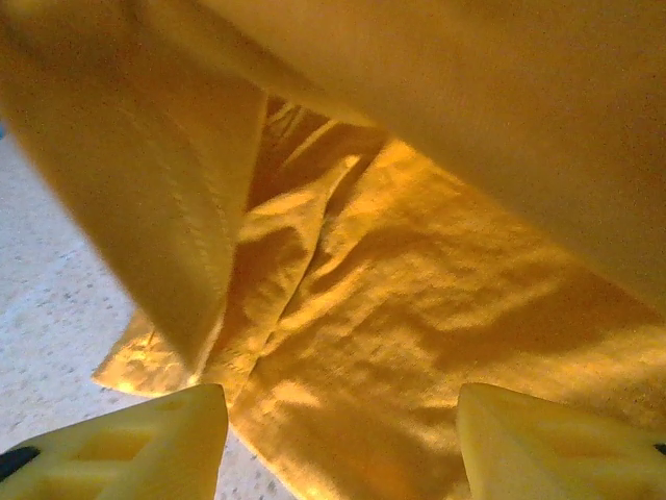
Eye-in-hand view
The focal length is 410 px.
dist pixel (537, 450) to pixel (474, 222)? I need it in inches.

That's roughly 5.5 in.

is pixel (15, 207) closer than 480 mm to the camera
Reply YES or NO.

YES.

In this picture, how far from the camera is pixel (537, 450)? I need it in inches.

I'd say 2.4 in.

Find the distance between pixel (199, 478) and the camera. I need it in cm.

Roughly 7.8 cm.

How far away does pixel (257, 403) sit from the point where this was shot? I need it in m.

It's 0.175 m away.

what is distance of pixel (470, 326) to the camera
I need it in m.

Pixel (470, 326) sits about 0.164 m away.

